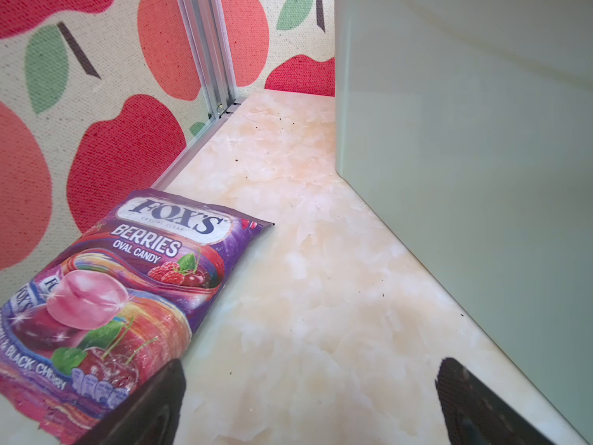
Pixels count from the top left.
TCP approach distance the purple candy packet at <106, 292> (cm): 6.3
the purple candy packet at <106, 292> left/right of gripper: left
